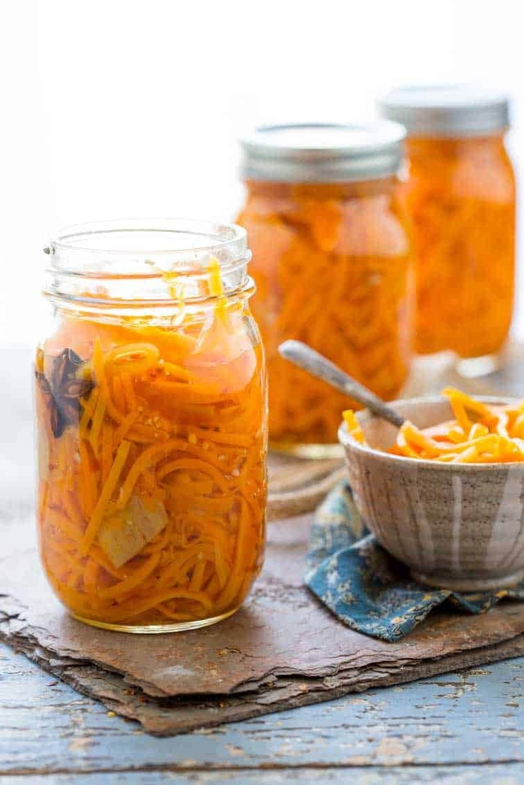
(1) The ginger slice — how long is it?
Solution: 1.0 inches
(2) Edge to edge, how wide is the mason jar with metal lid at (328, 267)?
Solution: 2.7 inches
(3) Determine whether the glass mason jar at (151, 423) is wider than 2 inches. True or false?
Solution: true
(4) What is the true length of the star anise pod, not its size in pixels?
Solution: 1.1 inches
(5) Which is farther away in this picture, the glass mason jar at (151, 423) or the mason jar with metal lid at (328, 267)?
Solution: the mason jar with metal lid
